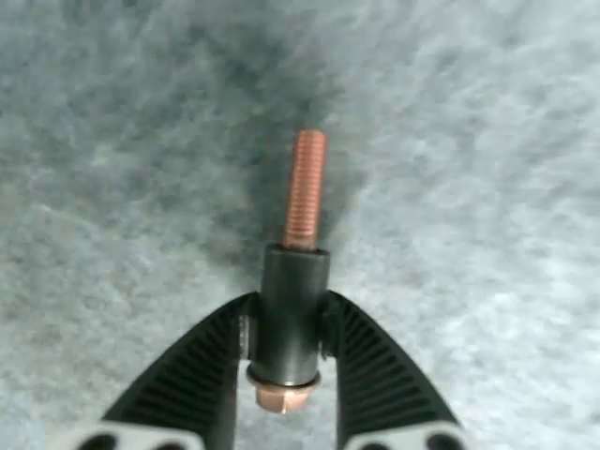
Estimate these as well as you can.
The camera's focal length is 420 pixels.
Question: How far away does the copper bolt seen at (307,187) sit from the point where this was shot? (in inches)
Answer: 4.7 inches

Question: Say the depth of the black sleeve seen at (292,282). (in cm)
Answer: 11.5 centimetres

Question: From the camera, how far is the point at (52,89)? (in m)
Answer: 0.137 metres

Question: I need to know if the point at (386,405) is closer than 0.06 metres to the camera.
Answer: No

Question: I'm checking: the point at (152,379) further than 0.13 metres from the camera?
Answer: No

